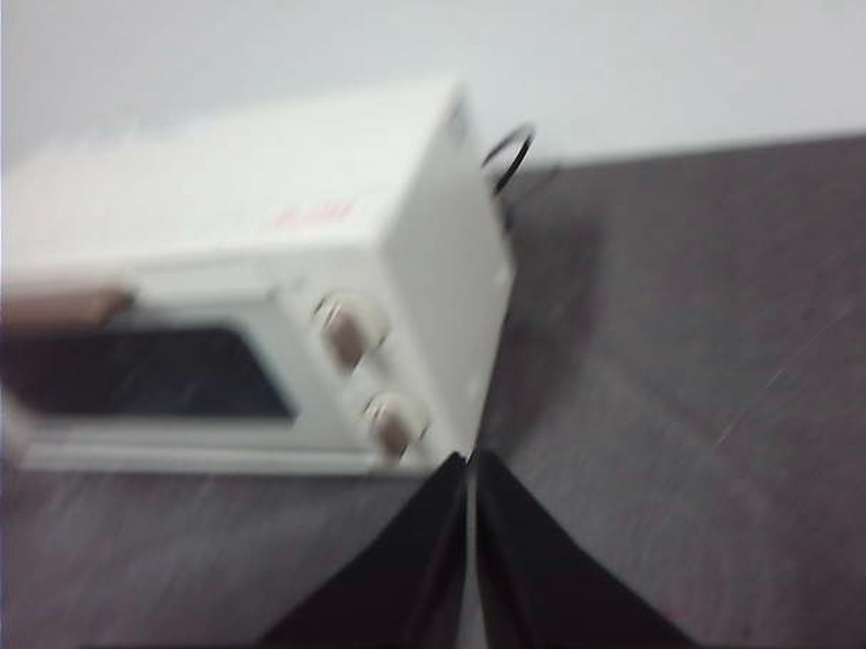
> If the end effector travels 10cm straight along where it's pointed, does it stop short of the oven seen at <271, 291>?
yes
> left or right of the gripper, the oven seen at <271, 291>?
My answer: left.
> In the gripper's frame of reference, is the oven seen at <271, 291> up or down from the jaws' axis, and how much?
The gripper should go 3.2cm down.
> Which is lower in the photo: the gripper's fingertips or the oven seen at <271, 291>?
In the photo, the gripper's fingertips appear lower than the oven seen at <271, 291>.
